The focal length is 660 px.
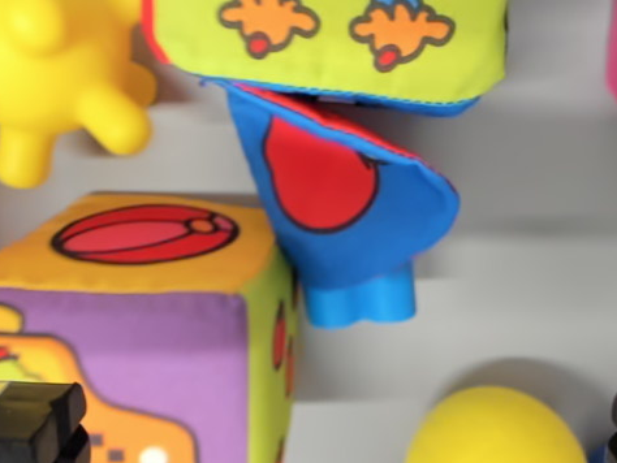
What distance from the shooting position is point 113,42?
0.605ft

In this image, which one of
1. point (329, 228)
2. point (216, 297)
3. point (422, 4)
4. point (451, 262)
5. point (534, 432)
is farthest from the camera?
point (451, 262)

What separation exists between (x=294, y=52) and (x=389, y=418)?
159 mm

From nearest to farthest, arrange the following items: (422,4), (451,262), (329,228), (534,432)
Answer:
1. (422,4)
2. (329,228)
3. (534,432)
4. (451,262)

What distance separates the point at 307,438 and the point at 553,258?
116 millimetres

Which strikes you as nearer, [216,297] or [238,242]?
[216,297]

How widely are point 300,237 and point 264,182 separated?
0.84 inches

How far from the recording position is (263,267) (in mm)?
178

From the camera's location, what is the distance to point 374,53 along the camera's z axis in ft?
0.455

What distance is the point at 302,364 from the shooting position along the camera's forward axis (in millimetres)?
248

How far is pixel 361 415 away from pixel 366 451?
0.053ft

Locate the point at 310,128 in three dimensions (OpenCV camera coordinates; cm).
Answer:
(0.0, -2.4, 15.2)

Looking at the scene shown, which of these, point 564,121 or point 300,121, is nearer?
point 300,121

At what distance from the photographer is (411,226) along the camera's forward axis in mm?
167

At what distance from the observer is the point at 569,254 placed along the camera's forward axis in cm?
22.7

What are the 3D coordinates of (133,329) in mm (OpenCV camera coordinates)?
(-41, 23, 160)

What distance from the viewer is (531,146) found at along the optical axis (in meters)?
0.218

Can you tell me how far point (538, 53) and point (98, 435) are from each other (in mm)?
171

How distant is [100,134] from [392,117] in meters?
0.091

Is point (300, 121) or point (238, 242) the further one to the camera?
point (238, 242)

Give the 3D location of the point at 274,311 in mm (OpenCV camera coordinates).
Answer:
(-9, 21, 177)

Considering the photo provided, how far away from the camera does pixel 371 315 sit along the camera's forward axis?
0.674ft

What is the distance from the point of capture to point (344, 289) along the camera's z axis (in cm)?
18.8
